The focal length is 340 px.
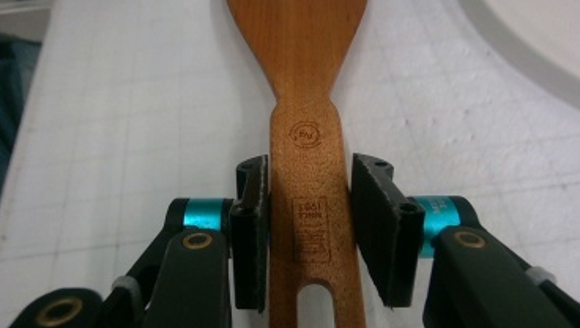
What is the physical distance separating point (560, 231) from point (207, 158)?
0.131 m

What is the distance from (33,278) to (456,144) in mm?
167

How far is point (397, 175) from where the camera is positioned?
5.23 inches

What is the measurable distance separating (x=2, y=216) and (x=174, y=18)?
0.122 m

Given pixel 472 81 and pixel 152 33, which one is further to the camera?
pixel 152 33

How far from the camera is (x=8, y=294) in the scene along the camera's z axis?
11.6cm

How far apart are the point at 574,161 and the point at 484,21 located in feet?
0.240

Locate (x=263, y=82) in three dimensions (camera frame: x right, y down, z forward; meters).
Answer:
(-0.012, -0.037, 0.156)

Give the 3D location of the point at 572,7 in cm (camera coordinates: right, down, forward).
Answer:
(12.5, -6.9, 15.8)

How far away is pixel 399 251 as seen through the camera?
0.069 metres

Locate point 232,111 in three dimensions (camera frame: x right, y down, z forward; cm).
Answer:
(-2.5, -2.3, 15.0)

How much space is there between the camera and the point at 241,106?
150 millimetres

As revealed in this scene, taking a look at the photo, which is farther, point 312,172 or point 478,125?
point 478,125

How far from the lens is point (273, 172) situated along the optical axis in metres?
0.095

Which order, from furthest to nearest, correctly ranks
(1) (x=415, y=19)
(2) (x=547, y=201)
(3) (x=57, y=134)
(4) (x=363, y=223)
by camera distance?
(1) (x=415, y=19) → (3) (x=57, y=134) → (2) (x=547, y=201) → (4) (x=363, y=223)

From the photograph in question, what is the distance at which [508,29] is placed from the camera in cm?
15.4

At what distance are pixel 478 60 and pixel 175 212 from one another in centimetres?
15.0

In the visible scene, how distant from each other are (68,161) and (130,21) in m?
0.085

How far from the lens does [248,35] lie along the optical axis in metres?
0.140

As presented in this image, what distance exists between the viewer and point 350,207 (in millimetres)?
90

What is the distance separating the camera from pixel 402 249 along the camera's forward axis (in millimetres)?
69

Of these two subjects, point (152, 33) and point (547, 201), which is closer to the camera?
point (547, 201)

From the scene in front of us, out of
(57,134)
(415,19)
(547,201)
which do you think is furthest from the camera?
(415,19)
